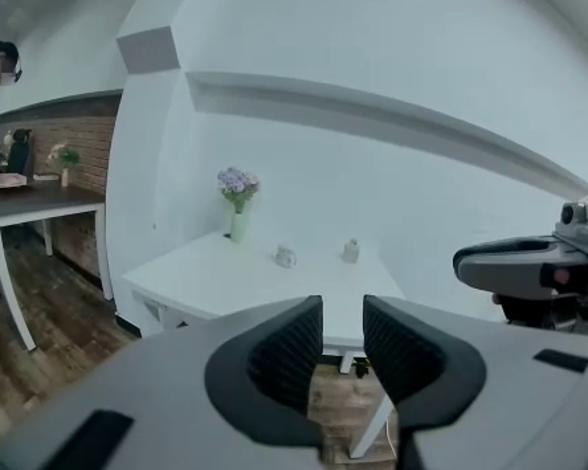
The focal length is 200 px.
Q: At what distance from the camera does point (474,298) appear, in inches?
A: 36.6 in.
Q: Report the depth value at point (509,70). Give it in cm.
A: 42.7 cm.
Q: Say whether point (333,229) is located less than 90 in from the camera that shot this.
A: Yes.
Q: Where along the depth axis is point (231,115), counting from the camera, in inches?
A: 35.9 in.
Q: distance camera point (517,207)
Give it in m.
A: 0.742 m.
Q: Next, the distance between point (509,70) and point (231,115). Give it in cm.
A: 154.0 cm.
